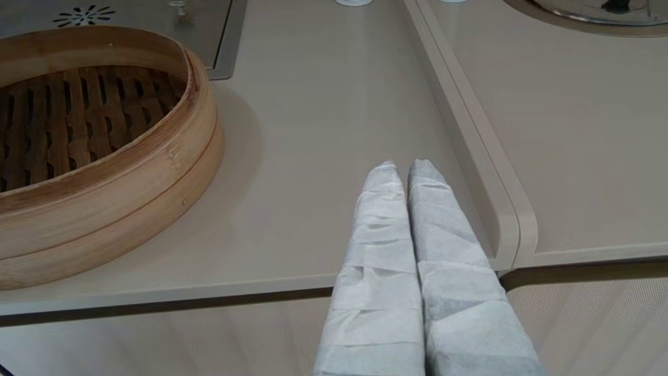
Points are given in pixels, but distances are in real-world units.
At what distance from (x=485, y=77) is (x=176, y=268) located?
0.365m

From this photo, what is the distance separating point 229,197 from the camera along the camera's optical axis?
392 millimetres

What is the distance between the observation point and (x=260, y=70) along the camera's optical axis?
0.536 metres

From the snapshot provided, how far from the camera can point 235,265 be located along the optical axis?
0.340 meters

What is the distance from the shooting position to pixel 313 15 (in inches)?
25.07

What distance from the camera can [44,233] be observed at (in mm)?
313

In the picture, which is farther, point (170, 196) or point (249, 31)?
point (249, 31)

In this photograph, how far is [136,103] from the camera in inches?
17.62

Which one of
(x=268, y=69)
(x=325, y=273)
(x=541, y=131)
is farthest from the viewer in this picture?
(x=268, y=69)

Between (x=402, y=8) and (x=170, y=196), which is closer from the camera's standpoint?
(x=170, y=196)

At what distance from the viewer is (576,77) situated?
48.4cm

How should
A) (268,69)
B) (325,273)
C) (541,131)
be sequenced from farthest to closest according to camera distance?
(268,69)
(541,131)
(325,273)

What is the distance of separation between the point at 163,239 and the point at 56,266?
0.233 feet

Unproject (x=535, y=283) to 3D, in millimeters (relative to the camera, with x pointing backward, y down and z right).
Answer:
(-327, 70, 148)

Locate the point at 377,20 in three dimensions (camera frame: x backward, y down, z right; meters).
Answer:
(-0.618, -0.226, 0.060)

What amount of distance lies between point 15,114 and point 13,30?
27.0 centimetres

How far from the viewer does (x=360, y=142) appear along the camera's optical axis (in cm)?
43.5

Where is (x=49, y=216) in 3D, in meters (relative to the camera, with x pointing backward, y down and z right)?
(-0.307, 0.019, -0.183)

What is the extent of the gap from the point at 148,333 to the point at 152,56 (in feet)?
0.914

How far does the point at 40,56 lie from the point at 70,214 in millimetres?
258

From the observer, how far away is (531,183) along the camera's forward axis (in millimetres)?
374

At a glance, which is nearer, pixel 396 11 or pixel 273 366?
pixel 273 366

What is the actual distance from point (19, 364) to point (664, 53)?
0.710 metres
